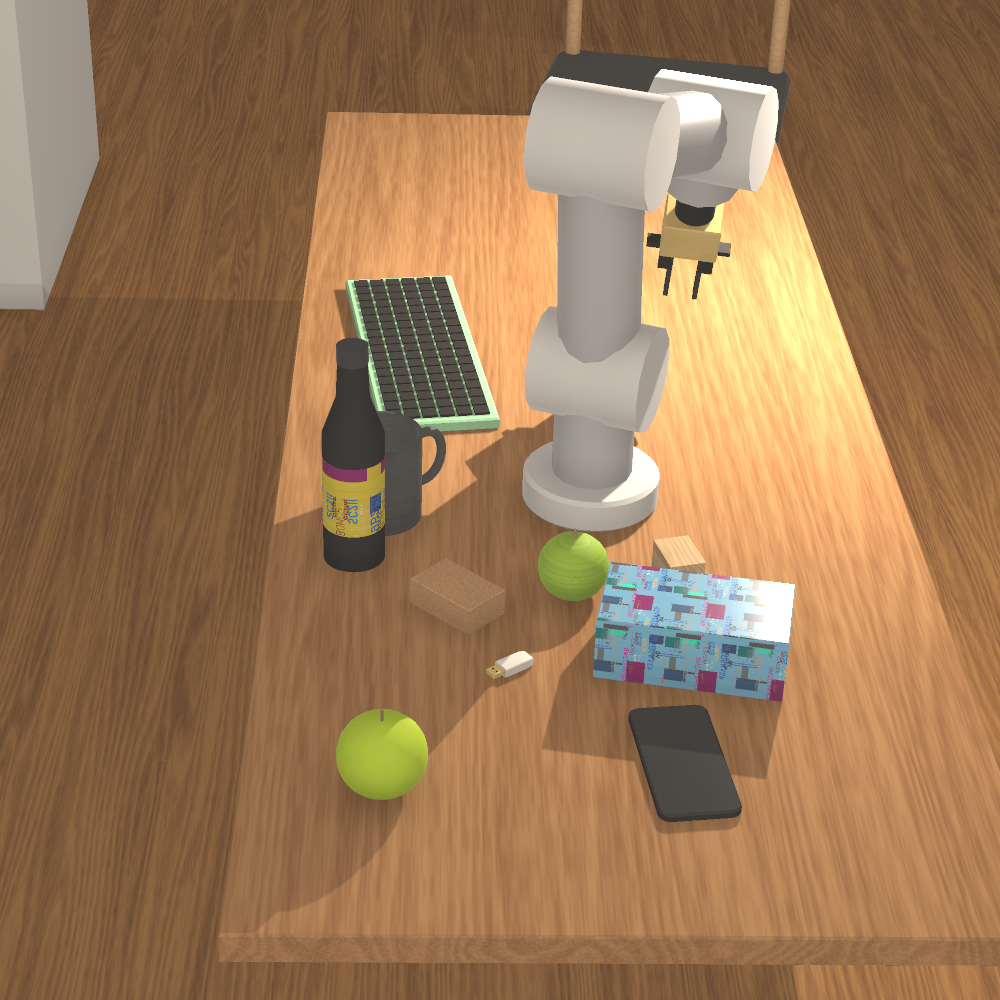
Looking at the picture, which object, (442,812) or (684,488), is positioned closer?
(442,812)

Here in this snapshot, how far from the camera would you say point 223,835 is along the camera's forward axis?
8.780 feet

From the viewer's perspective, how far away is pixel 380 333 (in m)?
2.391

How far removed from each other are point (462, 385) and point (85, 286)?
1.911 meters

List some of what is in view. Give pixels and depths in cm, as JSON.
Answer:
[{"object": "keyboard", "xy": [421, 352], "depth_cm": 236.0}]

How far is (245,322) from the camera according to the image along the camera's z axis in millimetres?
3909

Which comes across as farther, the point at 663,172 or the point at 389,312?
the point at 389,312

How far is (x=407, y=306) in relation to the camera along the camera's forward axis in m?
2.459

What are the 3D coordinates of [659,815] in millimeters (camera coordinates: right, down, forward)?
(131, 259, 1702)

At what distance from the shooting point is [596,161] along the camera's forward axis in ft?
6.077

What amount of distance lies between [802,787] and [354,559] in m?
0.502

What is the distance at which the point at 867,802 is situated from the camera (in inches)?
68.12

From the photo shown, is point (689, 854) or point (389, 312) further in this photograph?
point (389, 312)

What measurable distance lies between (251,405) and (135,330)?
1.205 ft

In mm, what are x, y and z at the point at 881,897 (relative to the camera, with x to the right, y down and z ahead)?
(301, 313, 1632)

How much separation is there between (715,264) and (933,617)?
782mm

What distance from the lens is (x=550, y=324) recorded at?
2024 mm

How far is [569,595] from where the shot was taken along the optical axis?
194.4 cm
